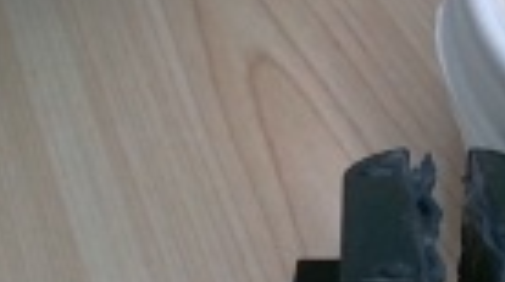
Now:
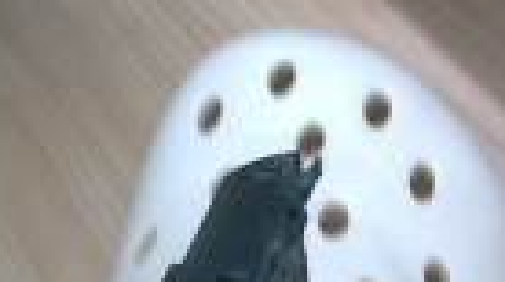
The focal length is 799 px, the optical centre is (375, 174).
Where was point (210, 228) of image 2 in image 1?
on the gripper
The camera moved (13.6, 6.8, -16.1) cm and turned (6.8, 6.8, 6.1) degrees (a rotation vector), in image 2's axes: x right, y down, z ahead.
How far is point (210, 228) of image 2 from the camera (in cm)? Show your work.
Same point in image 1: it moves with the camera, so can't triangulate
Depth: about 8.4 cm
